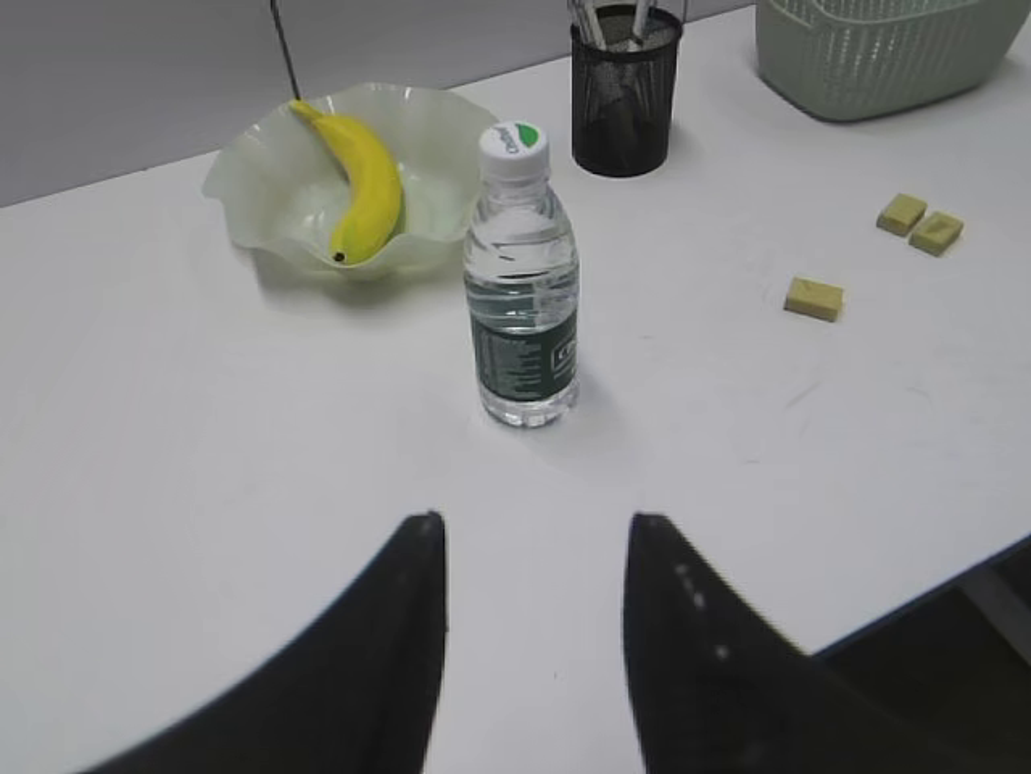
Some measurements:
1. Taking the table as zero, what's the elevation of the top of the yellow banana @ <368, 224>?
Measured up from the table, the highest point of the yellow banana @ <368, 224> is at 4.8cm.
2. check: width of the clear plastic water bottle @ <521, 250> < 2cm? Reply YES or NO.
NO.
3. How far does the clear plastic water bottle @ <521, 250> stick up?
In this pose, the height of the clear plastic water bottle @ <521, 250> is 17.0cm.
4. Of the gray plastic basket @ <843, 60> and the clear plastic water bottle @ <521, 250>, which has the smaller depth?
Checking the gray plastic basket @ <843, 60> against the clear plastic water bottle @ <521, 250>, the one with less depth is the clear plastic water bottle.
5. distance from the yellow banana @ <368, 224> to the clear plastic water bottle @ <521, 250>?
In the real scene, the yellow banana @ <368, 224> and the clear plastic water bottle @ <521, 250> are separated by 19.0cm, point to point.
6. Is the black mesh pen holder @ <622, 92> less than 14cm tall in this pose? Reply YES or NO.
YES.
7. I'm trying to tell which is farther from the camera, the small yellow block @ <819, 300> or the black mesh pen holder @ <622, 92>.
Between the small yellow block @ <819, 300> and the black mesh pen holder @ <622, 92>, the greater distance from the camera belongs to the black mesh pen holder.
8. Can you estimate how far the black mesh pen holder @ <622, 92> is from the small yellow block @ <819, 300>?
Between the small yellow block @ <819, 300> and the black mesh pen holder @ <622, 92>, the distance is 20.8cm.
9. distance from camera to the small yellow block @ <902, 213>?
The small yellow block @ <902, 213> is at a depth of 55.2cm.
